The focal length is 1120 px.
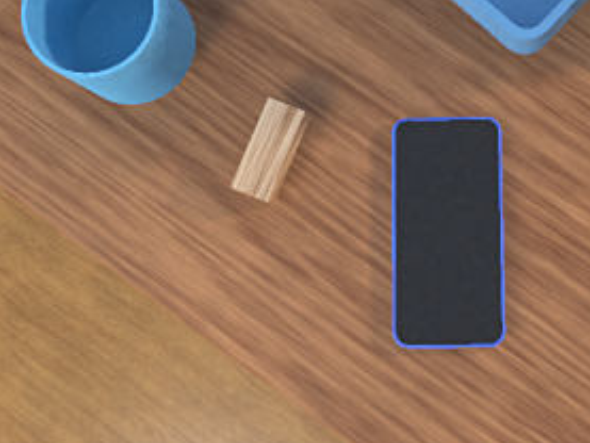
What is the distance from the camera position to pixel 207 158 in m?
0.77

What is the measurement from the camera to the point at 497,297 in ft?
2.35

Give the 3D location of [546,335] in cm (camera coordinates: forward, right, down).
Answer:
(71.9, 16.2, 7.4)

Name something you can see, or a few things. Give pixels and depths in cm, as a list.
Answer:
- phone (448,233): 72.7 cm

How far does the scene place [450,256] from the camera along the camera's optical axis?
28.55 inches

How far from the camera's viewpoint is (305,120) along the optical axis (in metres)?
0.75

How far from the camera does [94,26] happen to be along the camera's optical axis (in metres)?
0.78

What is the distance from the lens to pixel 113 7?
2.567 feet

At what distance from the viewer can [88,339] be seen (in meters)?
1.62

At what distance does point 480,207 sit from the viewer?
28.51 inches
